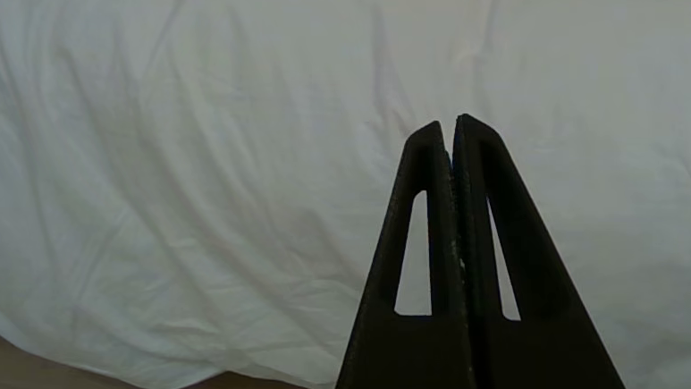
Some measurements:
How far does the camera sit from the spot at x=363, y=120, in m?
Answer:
0.477
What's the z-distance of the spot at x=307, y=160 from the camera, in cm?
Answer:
48.9
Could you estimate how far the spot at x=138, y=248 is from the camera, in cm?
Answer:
58.5
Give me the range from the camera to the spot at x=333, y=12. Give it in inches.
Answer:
20.3
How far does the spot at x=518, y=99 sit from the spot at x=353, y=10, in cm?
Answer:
16.8
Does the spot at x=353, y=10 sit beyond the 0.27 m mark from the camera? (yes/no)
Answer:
yes
